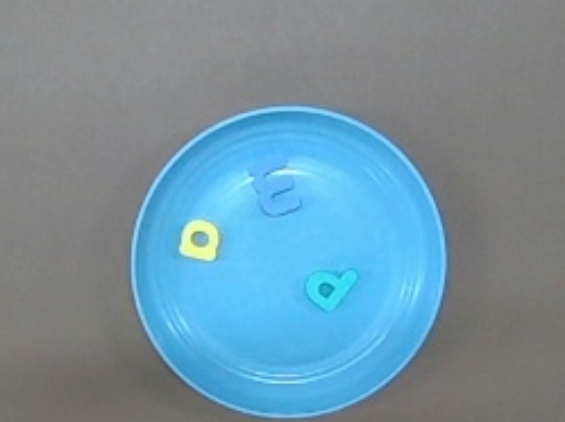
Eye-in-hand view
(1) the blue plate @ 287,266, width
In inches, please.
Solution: 7.7 inches.
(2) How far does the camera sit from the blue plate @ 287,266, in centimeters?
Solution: 57.0 centimeters.
